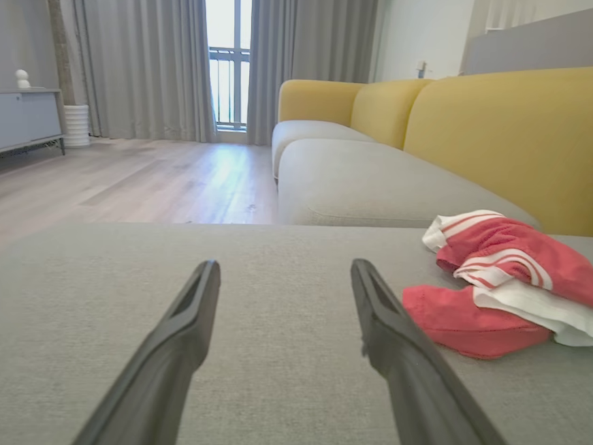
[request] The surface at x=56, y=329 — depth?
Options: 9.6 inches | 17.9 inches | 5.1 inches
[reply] 9.6 inches
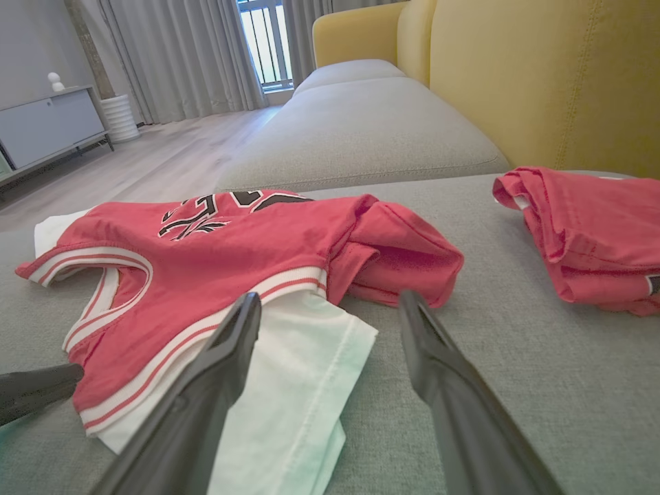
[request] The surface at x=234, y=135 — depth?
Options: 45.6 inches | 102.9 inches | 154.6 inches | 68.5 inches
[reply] 102.9 inches
